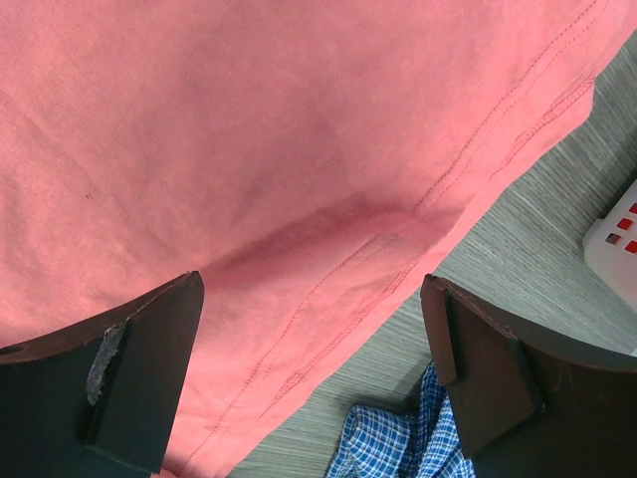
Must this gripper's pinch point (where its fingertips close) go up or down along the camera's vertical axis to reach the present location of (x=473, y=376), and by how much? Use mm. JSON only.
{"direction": "down", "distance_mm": 20}

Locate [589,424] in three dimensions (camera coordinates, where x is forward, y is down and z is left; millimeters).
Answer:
(61, 29, -43)

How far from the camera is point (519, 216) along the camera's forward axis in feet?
0.732

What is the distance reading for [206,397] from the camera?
0.662 feet

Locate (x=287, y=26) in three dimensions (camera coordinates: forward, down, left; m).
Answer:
(0.142, -0.078, 0.012)

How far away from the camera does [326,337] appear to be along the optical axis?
8.31 inches

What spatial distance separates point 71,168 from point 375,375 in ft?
0.638

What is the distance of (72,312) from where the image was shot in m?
0.160

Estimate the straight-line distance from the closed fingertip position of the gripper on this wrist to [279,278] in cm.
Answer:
3.9

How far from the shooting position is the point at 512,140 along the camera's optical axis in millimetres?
195

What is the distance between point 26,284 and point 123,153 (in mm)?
65

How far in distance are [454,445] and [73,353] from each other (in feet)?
0.790

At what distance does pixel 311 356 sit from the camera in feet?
0.699

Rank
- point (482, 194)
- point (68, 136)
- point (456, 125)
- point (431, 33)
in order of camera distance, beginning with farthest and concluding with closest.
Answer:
point (482, 194) > point (456, 125) > point (431, 33) > point (68, 136)

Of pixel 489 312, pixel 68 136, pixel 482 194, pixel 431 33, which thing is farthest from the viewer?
pixel 482 194

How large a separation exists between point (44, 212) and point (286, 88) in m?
0.101

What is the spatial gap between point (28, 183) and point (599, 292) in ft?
1.140

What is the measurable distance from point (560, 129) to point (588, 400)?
0.586ft

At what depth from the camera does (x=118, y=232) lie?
153mm

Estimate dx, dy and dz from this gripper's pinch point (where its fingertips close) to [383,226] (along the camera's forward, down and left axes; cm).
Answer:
(2.6, -2.3, -3.1)

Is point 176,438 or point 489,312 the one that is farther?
point 176,438

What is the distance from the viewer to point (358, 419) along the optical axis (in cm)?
22.7

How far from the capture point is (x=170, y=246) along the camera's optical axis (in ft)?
0.531

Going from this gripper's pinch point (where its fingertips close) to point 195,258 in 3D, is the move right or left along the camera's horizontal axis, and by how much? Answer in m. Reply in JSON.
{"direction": "left", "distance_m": 0.051}

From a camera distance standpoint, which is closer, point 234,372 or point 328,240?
point 328,240

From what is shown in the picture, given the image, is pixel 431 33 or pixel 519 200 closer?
pixel 431 33

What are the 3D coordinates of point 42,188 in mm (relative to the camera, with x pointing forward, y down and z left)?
(138, -18, 99)
